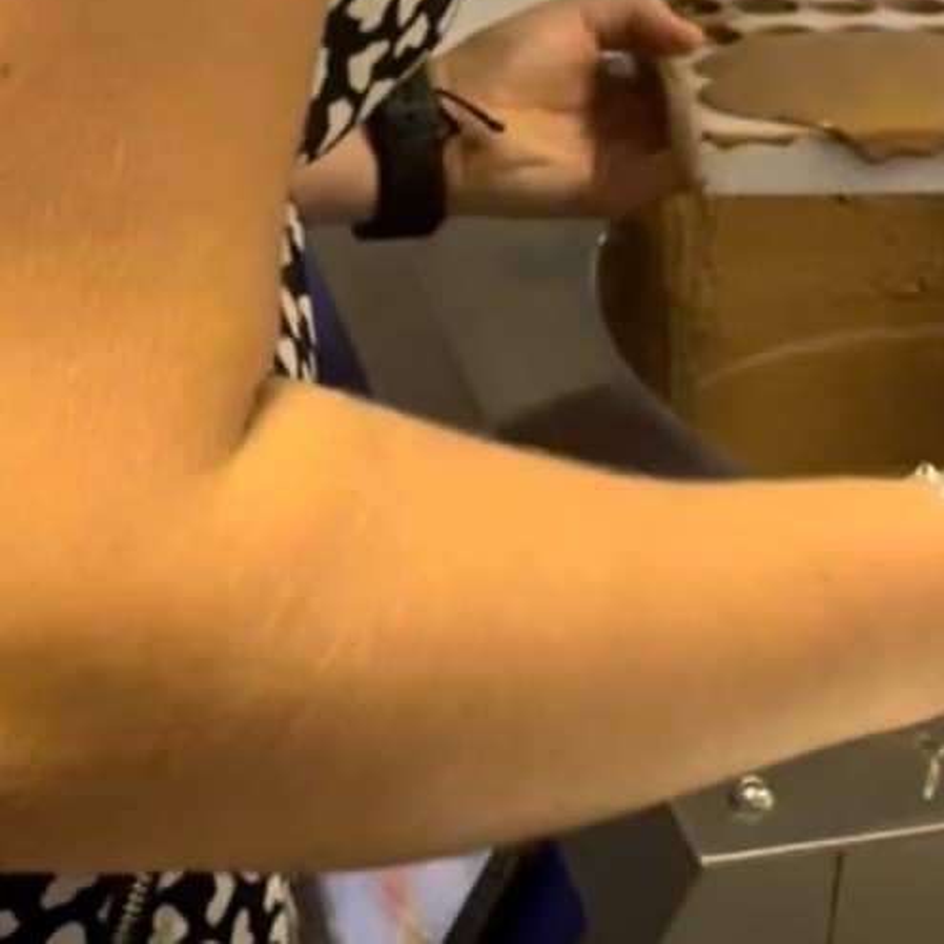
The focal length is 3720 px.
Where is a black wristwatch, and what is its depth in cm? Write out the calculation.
Position in the image: (409, 161)
Edge pixels: (403, 237), (424, 63)
Size in pixels = sqrt((424 - 403)^2 + (237 - 63)^2) = 175 px
True size: about 5.7 cm
Depth = focal length * true size / size in pixels = 3720 * 5.7 / 175 = 121.2 cm
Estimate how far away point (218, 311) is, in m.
0.798
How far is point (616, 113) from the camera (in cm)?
127.7
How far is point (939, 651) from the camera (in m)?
0.899
